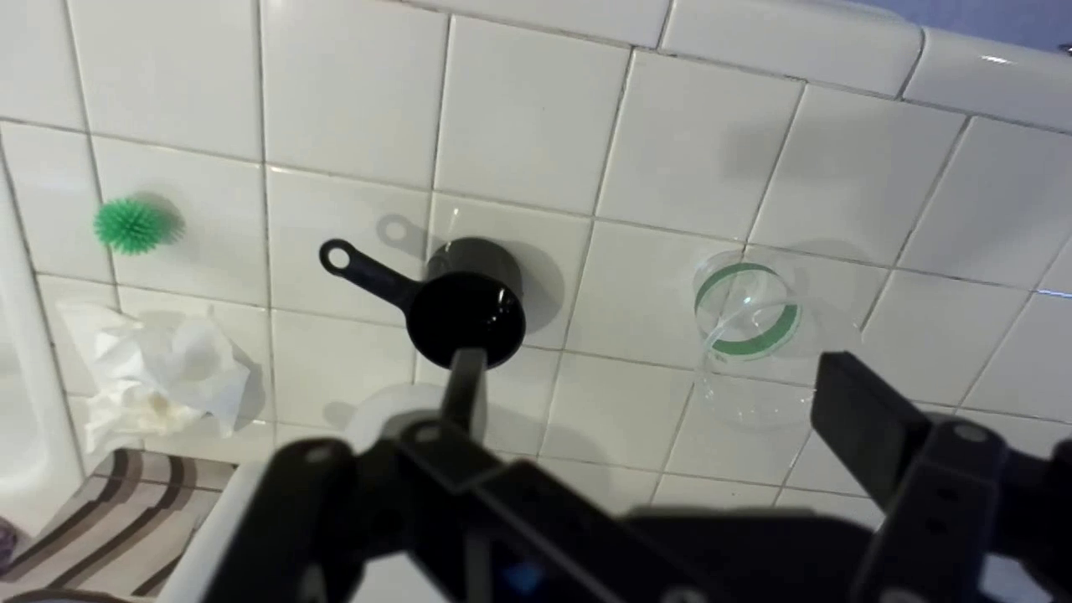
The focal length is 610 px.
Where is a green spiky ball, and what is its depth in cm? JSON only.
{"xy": [132, 226], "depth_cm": 39.5}
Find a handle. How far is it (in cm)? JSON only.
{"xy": [378, 276], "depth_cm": 37.6}
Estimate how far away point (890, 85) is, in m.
0.383
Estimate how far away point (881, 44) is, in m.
0.371
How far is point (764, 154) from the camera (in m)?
0.404
